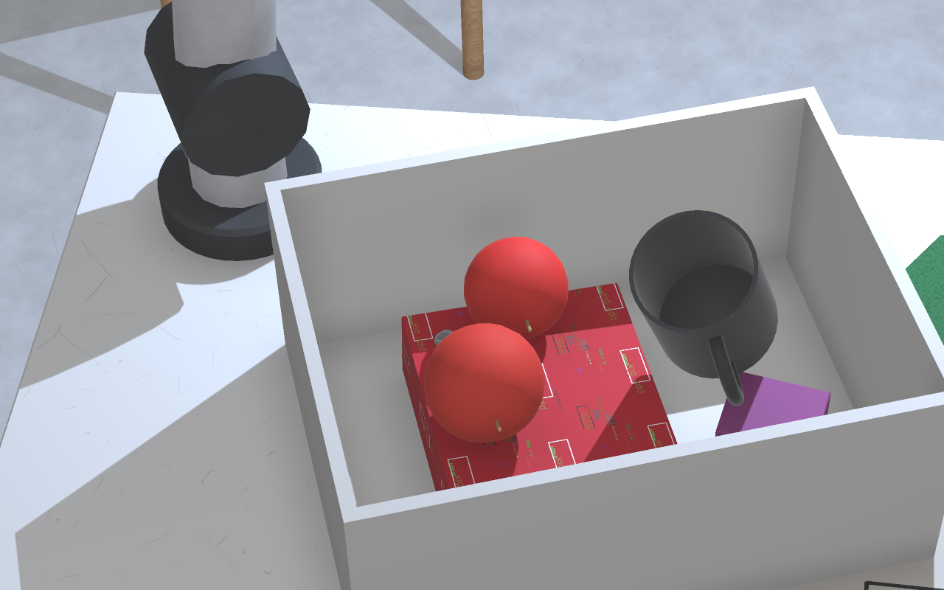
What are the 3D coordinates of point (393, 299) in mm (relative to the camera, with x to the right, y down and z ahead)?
(-58, 3, 1607)

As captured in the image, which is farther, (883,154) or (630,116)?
(630,116)

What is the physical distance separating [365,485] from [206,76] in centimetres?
31.8

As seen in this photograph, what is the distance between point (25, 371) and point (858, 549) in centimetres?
62.5

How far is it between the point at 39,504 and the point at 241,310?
224 mm

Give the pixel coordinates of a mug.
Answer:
[702, 291]

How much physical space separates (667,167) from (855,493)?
0.295 meters

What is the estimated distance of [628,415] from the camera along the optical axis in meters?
1.498

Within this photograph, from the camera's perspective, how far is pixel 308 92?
2.862 metres

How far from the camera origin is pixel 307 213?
1.522 metres

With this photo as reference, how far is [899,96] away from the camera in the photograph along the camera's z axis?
2831 mm

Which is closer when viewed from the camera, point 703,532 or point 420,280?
point 703,532

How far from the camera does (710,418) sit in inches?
61.77

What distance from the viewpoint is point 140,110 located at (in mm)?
1809

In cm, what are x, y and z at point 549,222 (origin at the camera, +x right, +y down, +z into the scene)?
(5.6, -5.3, 158.5)

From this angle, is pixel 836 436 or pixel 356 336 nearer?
pixel 836 436

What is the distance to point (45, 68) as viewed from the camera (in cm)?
290.6

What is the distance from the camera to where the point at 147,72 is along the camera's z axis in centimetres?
289.6
